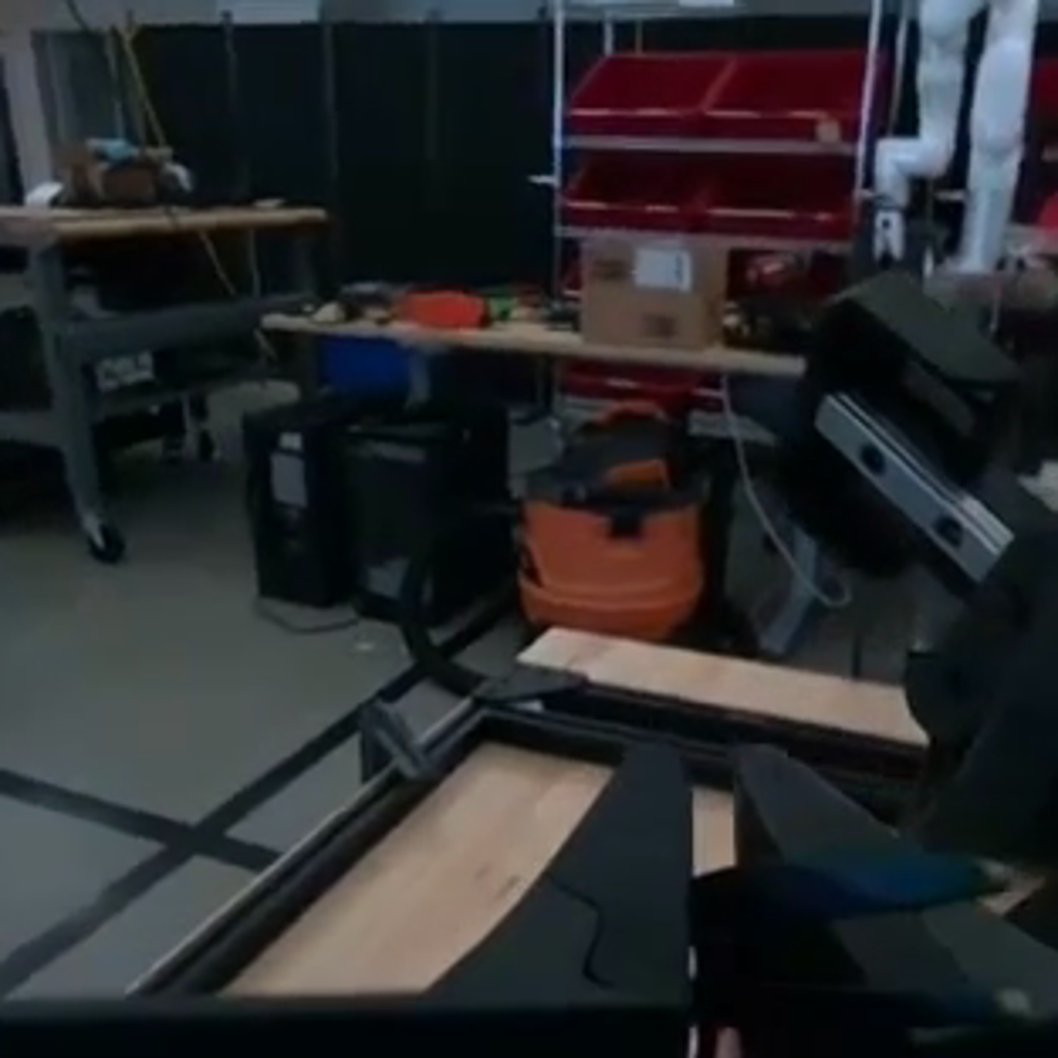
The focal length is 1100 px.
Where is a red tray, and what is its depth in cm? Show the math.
Pixel: (643, 96)
Opposite edges: (572, 96), (711, 96)
Apparent size = 711 - 572 = 139 px
Physical size ≈ 50.3 cm
Depth = focal length × physical size / apparent size = 1100 × 50.3 / 139 = 398.1 cm
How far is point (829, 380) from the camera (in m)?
0.209
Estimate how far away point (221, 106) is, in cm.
456.3
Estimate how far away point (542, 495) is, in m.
2.744
